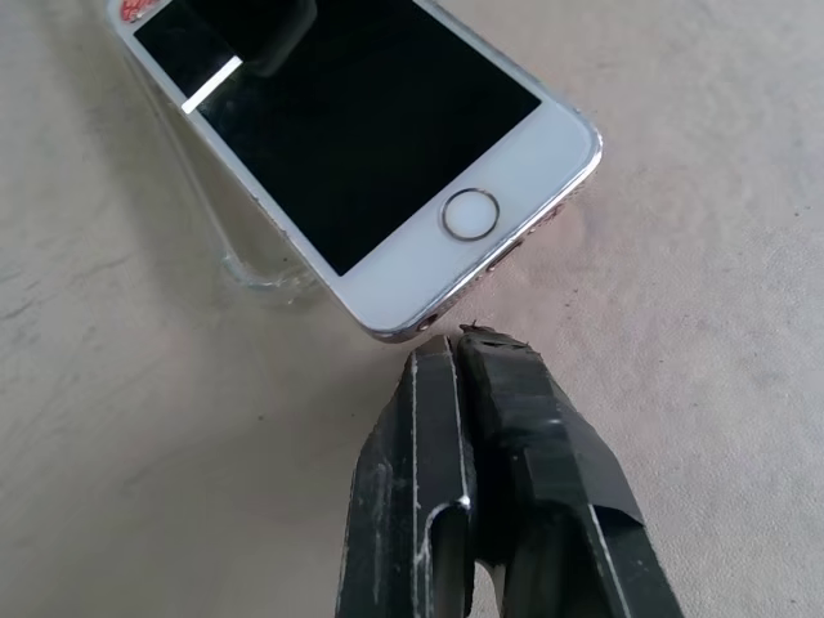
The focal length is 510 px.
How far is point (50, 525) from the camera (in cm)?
10.0
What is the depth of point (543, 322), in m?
0.103
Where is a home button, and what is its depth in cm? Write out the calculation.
Location: (470, 213)
Edges: (450, 234), (491, 194)
Size in pixels = sqrt((491 - 450)^2 + (234 - 194)^2) = 57 px
Physical size: about 1.0 cm
Depth = focal length * physical size / size in pixels = 510 * 1.0 / 57 = 8.9 cm
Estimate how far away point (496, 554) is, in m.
0.062
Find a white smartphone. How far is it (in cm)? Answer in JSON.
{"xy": [404, 155], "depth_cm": 9.8}
